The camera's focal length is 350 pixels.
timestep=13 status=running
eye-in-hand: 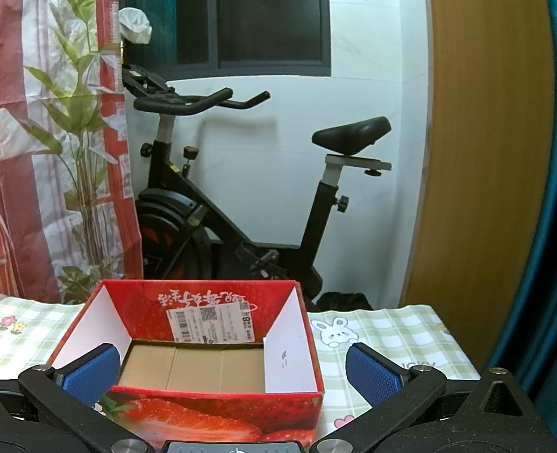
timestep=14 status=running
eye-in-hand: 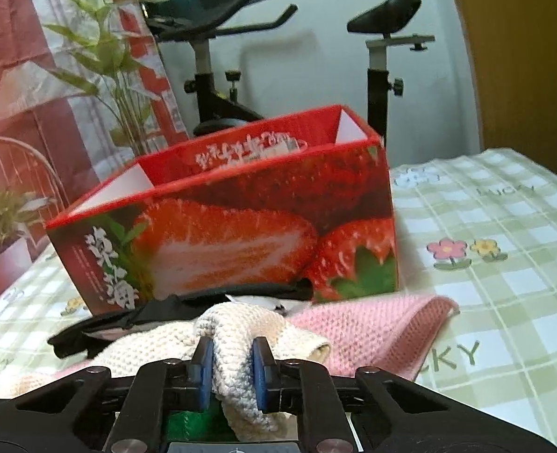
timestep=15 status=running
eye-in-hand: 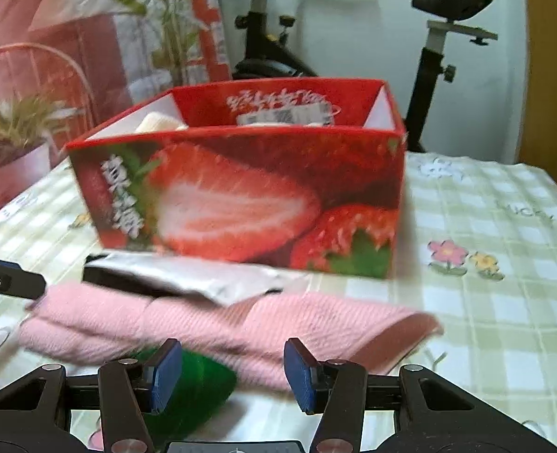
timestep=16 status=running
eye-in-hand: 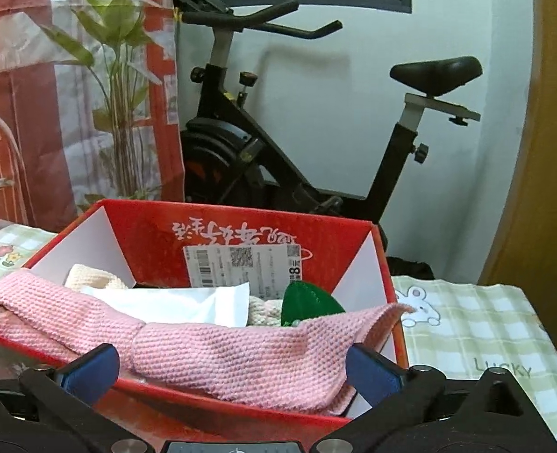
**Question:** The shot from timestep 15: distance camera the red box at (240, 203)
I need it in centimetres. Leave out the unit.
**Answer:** 28.4

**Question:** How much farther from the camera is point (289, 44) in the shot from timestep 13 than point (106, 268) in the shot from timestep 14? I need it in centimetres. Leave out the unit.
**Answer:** 105.0

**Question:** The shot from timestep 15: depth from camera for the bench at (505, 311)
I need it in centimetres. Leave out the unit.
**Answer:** 24.4

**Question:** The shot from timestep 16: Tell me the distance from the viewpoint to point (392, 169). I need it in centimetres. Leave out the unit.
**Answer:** 90.2

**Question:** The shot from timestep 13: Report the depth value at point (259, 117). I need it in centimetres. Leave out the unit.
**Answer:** 134.7

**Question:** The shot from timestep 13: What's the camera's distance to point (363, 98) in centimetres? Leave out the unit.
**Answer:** 124.1

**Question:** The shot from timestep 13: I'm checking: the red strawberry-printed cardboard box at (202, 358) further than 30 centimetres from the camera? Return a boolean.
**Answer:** true

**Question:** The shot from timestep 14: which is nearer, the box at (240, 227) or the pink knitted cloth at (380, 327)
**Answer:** pink knitted cloth

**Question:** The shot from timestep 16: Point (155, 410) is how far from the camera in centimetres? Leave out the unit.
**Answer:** 16.4

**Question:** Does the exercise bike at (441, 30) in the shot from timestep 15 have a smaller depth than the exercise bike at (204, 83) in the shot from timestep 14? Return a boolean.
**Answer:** true

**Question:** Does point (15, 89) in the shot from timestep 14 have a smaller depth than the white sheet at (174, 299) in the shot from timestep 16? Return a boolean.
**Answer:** false

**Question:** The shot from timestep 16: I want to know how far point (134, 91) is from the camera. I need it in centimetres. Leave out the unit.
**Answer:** 80.6

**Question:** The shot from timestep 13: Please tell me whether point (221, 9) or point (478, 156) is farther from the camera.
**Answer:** point (221, 9)

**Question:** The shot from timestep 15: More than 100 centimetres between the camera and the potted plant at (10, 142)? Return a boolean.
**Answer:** false

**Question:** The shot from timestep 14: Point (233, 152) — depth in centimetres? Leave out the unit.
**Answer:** 46.7

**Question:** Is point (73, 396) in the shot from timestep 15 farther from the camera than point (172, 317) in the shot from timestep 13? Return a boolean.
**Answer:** false

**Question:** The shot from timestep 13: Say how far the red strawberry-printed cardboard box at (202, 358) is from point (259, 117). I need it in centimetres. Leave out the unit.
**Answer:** 104.9

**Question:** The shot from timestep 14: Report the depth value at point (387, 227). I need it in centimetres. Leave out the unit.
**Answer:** 25.5

